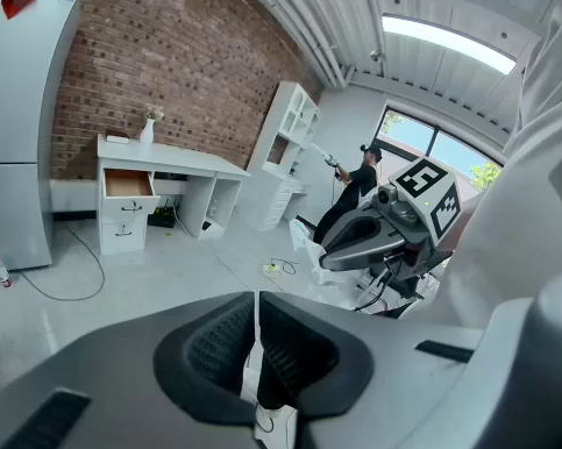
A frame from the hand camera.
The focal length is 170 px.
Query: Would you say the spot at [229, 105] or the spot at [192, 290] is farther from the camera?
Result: spot at [229, 105]
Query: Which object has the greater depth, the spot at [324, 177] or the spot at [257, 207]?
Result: spot at [324, 177]
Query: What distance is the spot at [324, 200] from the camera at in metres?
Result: 3.21
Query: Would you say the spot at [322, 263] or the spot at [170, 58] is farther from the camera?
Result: spot at [170, 58]
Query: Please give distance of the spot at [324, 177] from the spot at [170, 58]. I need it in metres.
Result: 2.85
